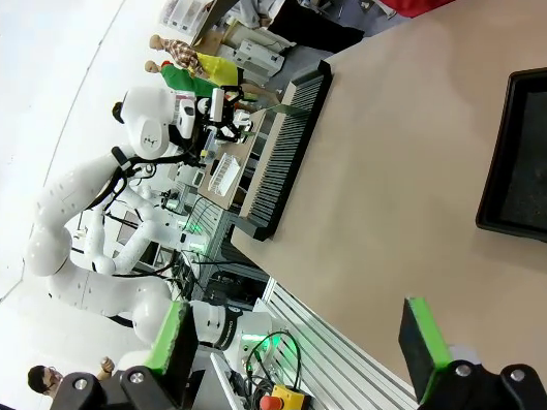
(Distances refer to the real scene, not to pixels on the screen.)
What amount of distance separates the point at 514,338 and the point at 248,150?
1.815 m

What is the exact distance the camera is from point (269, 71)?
4.909 m

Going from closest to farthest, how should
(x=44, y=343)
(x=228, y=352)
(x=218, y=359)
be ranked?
(x=228, y=352) → (x=218, y=359) → (x=44, y=343)

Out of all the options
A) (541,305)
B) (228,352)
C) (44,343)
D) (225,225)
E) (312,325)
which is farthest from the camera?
(44,343)

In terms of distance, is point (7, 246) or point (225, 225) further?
point (7, 246)

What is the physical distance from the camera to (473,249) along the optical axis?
1.237ft

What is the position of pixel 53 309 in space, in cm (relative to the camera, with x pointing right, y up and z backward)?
(-296.3, -139.9, -425.8)

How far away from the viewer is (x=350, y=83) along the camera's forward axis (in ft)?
2.627

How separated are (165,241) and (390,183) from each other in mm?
1675

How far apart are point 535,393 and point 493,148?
0.386 m

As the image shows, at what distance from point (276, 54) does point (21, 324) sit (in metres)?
4.788

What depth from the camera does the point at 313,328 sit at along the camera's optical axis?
88.3 cm

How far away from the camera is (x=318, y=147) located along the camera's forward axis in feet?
2.737

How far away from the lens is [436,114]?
0.506m

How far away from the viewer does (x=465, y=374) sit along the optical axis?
9.7cm

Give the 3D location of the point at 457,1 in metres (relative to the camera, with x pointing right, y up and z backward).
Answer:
(0.317, 0.354, -0.522)

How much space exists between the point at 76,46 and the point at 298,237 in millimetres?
4856

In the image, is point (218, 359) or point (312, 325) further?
point (218, 359)

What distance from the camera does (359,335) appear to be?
50.1 centimetres

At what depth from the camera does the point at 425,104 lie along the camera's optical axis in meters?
0.537

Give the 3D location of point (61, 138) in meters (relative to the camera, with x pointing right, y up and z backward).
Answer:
(-2.825, 0.870, -4.349)

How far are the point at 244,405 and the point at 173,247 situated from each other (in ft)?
3.947

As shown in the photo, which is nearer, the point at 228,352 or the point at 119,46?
the point at 228,352
